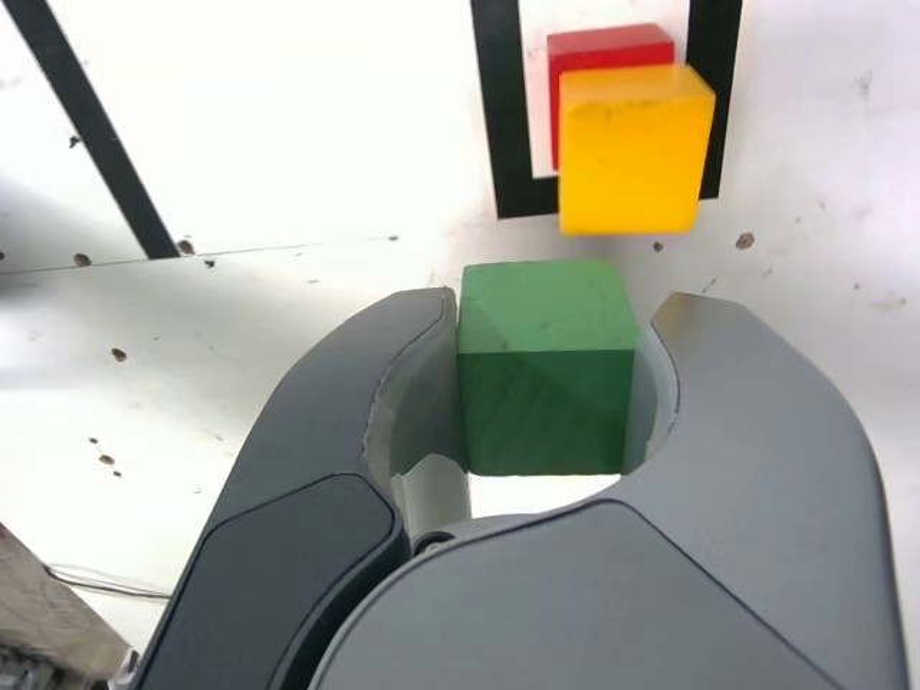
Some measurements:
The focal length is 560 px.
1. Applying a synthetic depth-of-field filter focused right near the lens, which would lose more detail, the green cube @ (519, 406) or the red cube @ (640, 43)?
the red cube
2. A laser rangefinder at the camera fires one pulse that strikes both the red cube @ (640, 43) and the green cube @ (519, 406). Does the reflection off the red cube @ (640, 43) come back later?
yes
